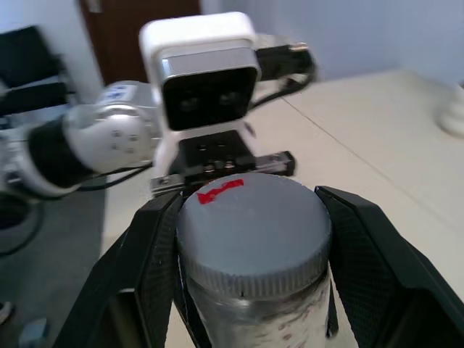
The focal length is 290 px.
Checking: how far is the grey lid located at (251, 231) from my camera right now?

approx. 0.082 m

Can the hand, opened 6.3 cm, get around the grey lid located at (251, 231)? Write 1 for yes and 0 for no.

1

